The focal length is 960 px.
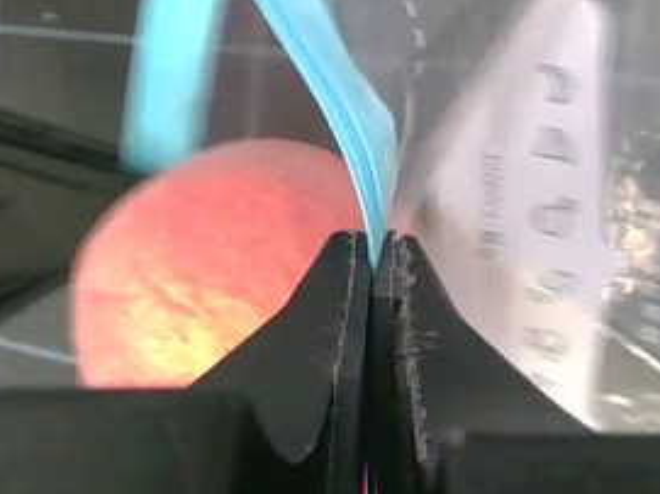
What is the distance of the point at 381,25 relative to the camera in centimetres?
26.3

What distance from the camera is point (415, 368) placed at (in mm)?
92

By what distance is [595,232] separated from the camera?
24.3cm

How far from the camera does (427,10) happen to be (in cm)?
25.7

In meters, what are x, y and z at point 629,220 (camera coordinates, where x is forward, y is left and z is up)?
(0.242, -0.077, 0.007)

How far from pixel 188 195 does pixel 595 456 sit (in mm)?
141

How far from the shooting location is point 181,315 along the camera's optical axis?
164mm

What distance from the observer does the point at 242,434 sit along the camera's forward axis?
0.04 metres

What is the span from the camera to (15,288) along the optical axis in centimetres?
19.9

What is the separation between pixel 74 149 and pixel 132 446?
0.561 ft

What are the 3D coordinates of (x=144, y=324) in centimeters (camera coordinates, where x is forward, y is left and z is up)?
(16.6, 3.1, -1.3)

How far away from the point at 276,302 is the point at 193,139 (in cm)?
6.0

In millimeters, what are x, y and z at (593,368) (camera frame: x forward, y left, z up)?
(250, -69, -32)

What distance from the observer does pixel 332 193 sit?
0.16 m

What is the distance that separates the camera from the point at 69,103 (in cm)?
31.4

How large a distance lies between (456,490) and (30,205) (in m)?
0.17

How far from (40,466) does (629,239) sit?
226 millimetres
